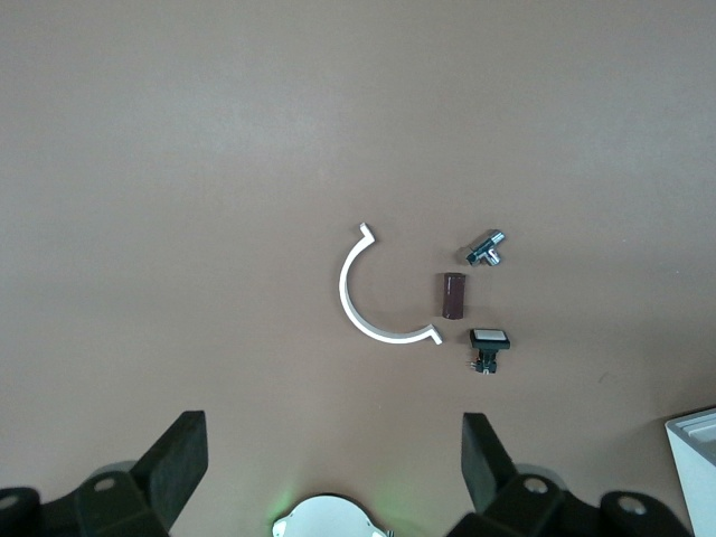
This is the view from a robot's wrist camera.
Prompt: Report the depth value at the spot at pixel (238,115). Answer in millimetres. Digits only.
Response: 587

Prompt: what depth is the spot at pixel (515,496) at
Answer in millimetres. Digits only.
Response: 101

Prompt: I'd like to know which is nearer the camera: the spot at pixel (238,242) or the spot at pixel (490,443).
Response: spot at pixel (490,443)

